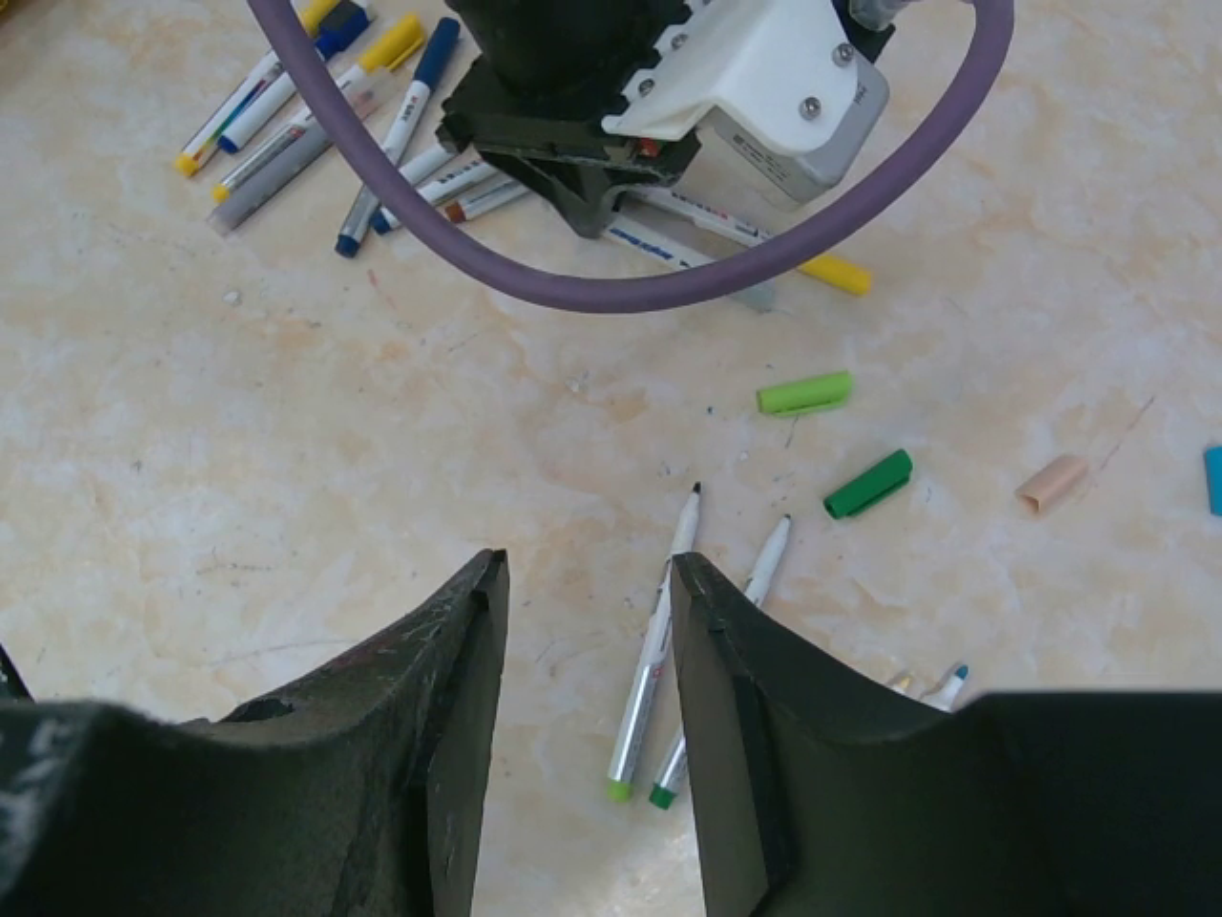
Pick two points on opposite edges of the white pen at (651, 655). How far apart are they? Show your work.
Physical size: about 13.4 cm
Edge pixels: (615, 798), (697, 482)
Apparent size = sqrt((697 - 615)^2 + (798 - 482)^2) = 326 px
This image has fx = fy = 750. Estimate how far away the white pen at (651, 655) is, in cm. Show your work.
Depth = focal length * physical size / apparent size = 750 * 13.4 / 326 = 30.8 cm
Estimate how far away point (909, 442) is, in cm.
33.8
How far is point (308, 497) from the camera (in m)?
0.33
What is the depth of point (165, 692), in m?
0.31
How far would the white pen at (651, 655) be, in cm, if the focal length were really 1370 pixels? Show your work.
Depth = focal length * physical size / apparent size = 1370 * 13.4 / 326 = 56.3 cm
